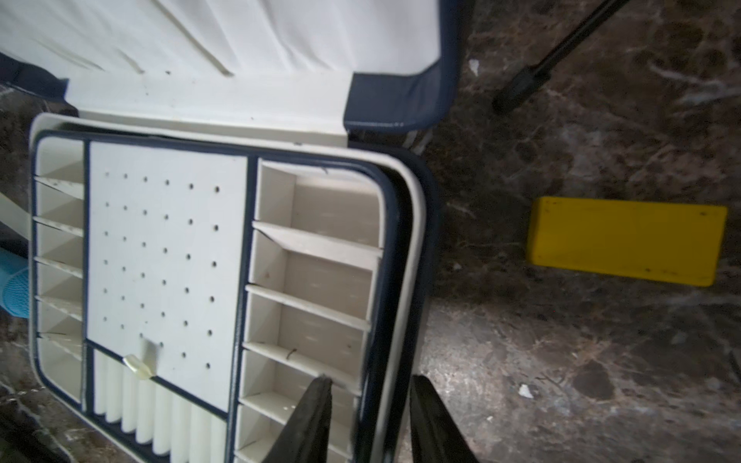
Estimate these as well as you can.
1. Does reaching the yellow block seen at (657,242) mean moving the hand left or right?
Right
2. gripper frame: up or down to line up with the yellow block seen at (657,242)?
Up
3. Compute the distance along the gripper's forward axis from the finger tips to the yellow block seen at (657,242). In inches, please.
1.1 inches
